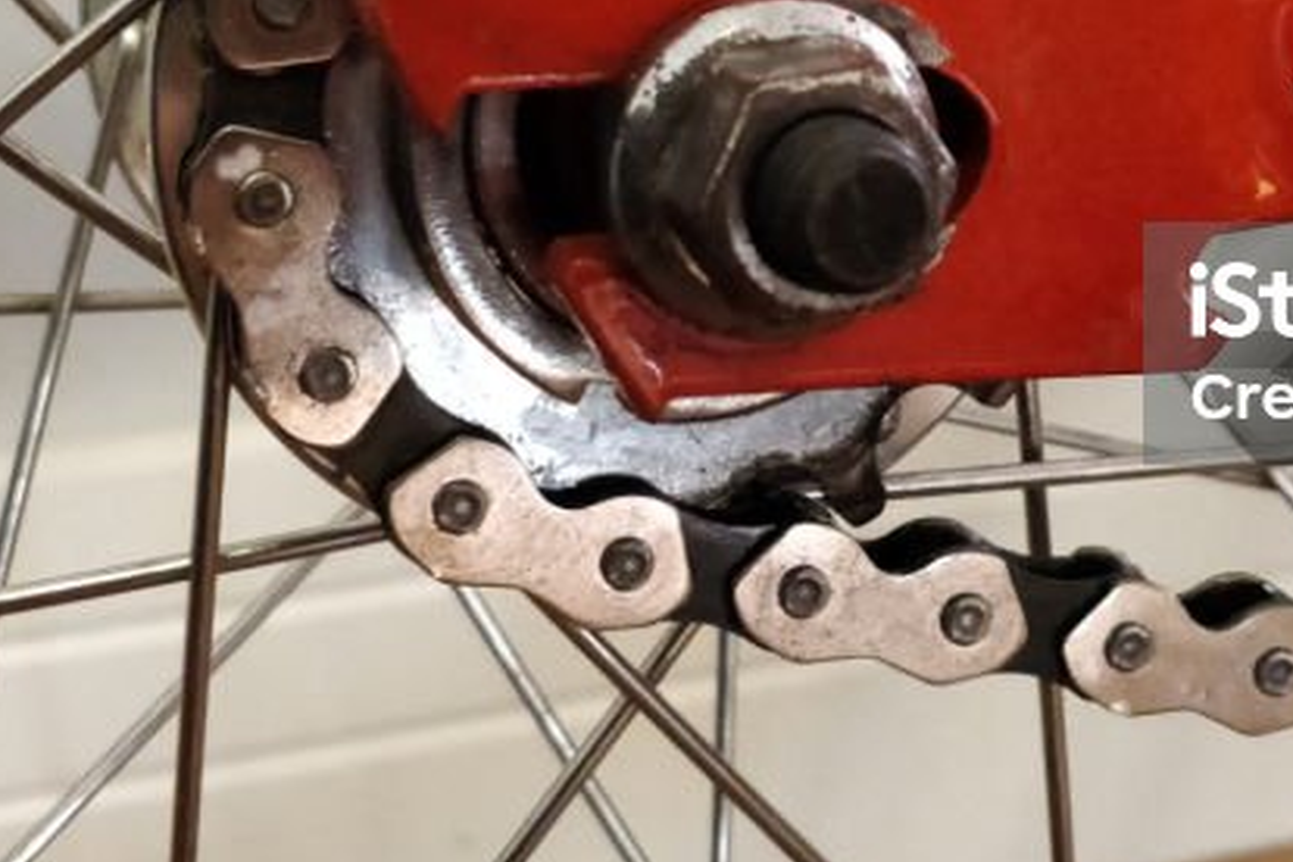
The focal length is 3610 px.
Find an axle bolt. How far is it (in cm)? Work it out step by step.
Position in the image: (844, 204)
Opposite edges: (754, 173), (941, 235)
Span in the image = sqrt((941 - 754)^2 + (235 - 173)^2) = 197 px
Actual span ≈ 1.3 cm
Distance = focal length * actual span / span in the image = 3610 * 1.3 / 197 = 23.8 cm
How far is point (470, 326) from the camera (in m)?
0.252
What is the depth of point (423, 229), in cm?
24.8
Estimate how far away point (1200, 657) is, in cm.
26.2
